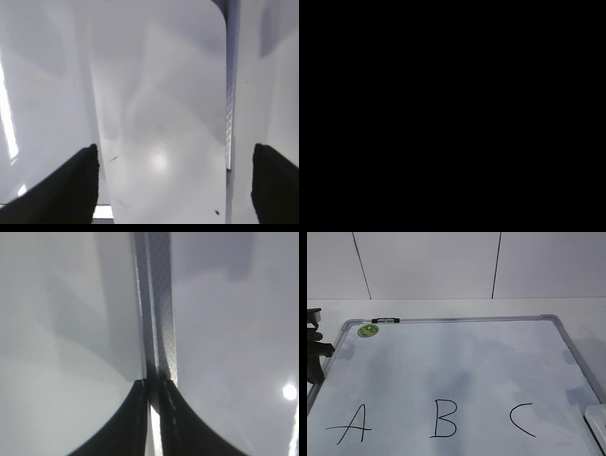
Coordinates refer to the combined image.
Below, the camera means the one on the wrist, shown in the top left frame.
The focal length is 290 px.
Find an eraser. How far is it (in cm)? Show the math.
Pixel: (160, 115)
Edges: (98, 119), (224, 118)
Apparent size = √((224 − 98)² + (119 − 118)²) = 126 px
Actual size ≈ 5.9 cm
Distance from the camera = focal length × actual size / apparent size = 290 × 5.9 / 126 = 13.6 cm
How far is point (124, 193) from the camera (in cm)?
14.9
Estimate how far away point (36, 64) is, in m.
0.160
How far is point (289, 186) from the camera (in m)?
0.086
